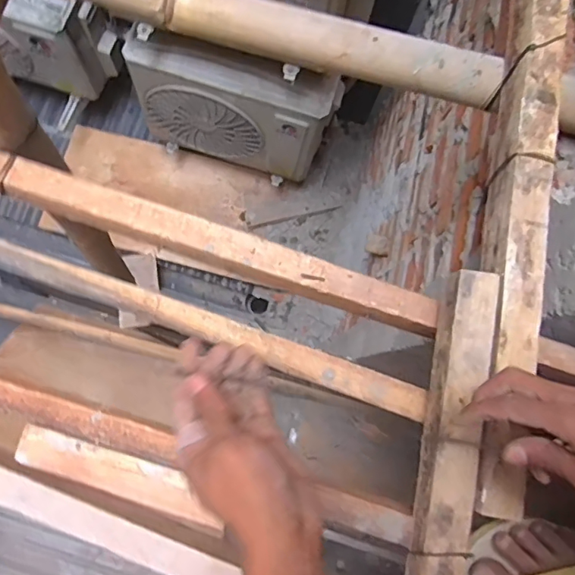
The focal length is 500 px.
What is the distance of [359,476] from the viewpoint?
2549 mm

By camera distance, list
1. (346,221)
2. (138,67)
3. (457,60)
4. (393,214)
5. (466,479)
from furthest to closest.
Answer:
(346,221), (138,67), (393,214), (457,60), (466,479)

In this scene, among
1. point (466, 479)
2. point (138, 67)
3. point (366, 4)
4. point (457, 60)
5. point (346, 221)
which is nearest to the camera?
point (466, 479)

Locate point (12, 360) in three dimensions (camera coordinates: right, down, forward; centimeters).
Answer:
(-116.6, 30.9, 203.9)

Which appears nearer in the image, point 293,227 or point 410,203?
point 410,203

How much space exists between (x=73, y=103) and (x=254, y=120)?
909mm

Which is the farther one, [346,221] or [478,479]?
[346,221]

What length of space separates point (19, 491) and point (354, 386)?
1.192ft

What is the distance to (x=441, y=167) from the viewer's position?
103.0cm

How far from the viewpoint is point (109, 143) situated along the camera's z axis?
2.178m

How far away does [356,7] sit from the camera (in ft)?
3.776

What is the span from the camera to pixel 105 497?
0.490 metres

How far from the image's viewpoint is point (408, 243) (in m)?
1.141

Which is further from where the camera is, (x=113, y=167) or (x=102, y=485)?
(x=113, y=167)

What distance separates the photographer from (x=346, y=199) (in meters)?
2.110

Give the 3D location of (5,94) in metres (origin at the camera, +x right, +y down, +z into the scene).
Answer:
(-0.290, -0.199, 0.483)

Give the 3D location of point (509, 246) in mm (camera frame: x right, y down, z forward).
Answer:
(210, -40, 496)

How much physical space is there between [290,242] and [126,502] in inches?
65.82

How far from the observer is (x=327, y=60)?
600mm

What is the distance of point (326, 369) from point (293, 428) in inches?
79.04

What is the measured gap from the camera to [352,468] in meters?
2.526

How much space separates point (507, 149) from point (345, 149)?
1.706m

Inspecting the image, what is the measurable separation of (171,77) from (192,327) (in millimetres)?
1236
